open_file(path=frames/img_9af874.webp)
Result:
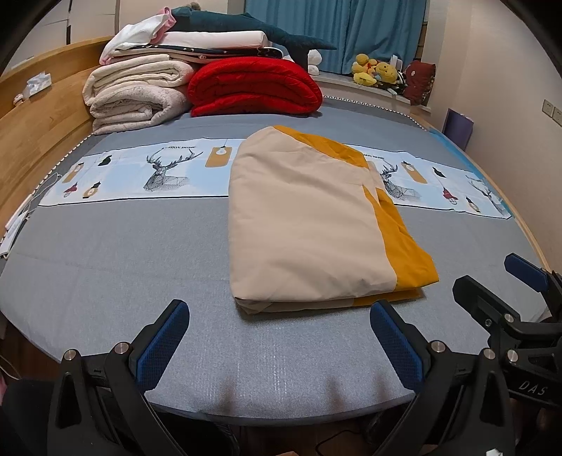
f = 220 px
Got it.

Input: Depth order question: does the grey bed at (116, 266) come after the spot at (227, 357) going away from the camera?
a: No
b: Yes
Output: b: Yes
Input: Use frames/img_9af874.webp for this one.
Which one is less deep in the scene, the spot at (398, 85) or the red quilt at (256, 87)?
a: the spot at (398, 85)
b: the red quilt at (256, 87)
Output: b: the red quilt at (256, 87)
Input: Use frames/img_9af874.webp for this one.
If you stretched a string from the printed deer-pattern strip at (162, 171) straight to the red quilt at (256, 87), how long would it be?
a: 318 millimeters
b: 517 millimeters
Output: b: 517 millimeters
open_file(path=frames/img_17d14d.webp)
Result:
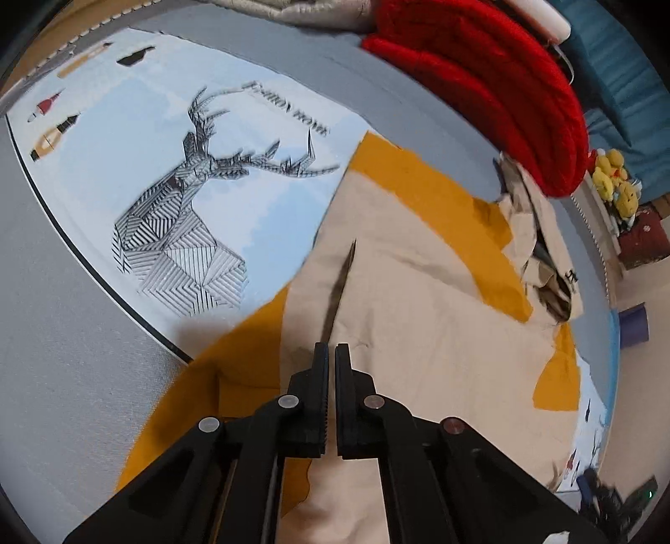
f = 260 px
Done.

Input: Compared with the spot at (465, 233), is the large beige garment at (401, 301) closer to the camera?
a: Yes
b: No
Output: a: Yes
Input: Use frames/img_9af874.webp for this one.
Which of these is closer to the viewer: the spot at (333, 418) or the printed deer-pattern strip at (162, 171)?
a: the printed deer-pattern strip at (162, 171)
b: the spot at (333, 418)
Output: b: the spot at (333, 418)
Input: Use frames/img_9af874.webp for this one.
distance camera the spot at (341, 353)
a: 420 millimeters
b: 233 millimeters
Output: b: 233 millimeters
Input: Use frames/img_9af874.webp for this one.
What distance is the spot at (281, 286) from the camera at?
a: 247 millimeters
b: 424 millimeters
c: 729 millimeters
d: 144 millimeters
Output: a: 247 millimeters
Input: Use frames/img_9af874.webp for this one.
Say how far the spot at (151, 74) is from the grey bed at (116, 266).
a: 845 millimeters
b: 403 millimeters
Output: a: 845 millimeters
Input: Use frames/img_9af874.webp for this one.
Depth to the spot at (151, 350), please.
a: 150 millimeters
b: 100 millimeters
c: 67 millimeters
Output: c: 67 millimeters
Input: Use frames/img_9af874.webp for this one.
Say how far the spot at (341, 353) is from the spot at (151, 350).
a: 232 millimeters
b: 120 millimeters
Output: a: 232 millimeters
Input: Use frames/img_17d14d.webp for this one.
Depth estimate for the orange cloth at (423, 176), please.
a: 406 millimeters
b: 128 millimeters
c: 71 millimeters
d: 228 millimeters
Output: d: 228 millimeters
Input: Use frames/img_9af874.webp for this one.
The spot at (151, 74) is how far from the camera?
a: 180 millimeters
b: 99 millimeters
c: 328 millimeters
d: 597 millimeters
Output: d: 597 millimeters
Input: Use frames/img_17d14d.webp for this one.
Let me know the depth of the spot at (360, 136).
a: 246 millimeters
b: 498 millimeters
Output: a: 246 millimeters
